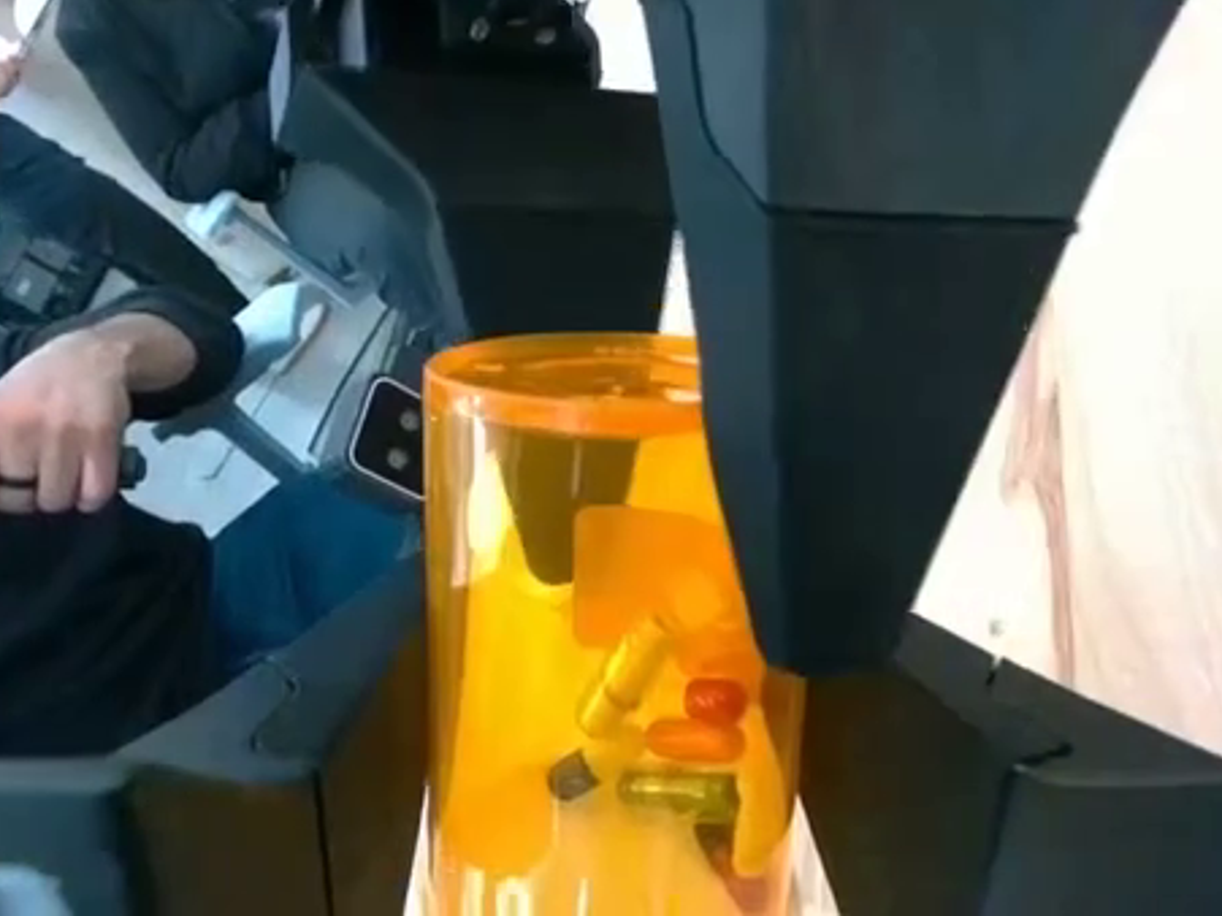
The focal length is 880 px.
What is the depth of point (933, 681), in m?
0.070
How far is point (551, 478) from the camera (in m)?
0.075
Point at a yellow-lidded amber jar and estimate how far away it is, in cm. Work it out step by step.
Location: (619, 716)
Edges: (429, 623), (749, 627)
Size in pixels = √((749 − 429)² + (627 − 623)²) = 320 px
Actual size ≈ 3.0 cm
Depth = focal length × actual size / size in pixels = 880 × 3.0 / 320 = 8.2 cm
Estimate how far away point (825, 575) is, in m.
0.069
